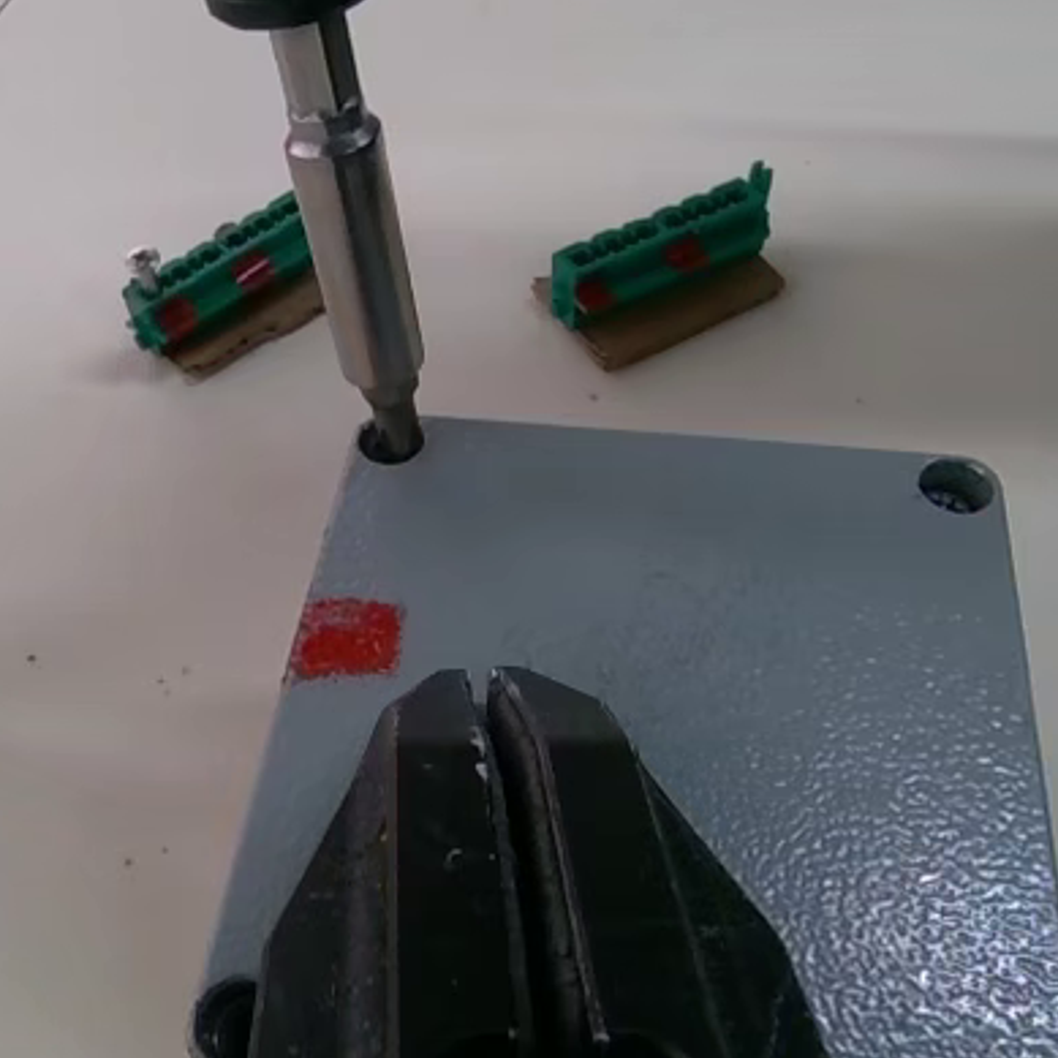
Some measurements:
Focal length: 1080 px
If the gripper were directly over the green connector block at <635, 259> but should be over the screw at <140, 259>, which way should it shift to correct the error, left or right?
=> left
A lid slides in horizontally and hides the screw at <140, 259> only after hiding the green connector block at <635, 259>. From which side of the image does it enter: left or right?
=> right
